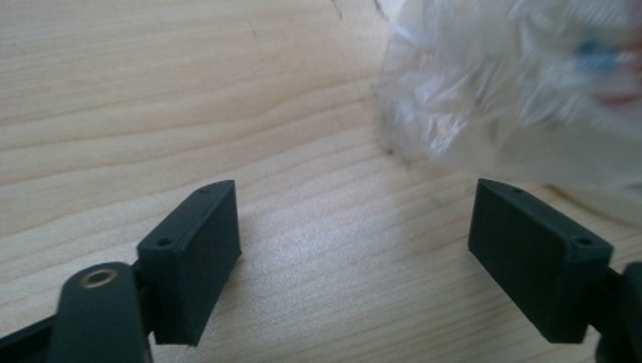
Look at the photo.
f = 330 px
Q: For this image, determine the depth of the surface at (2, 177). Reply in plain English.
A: Looks like 10.9cm.
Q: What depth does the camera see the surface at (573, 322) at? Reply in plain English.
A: Roughly 6.7cm.
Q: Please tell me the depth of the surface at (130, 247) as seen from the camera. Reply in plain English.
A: It's roughly 10.4cm from the lens.
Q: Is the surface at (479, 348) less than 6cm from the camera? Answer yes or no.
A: no
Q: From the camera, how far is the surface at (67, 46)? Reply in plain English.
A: The surface at (67, 46) sits about 13.4cm away.
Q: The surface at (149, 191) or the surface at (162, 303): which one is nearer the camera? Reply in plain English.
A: Going with the surface at (162, 303).
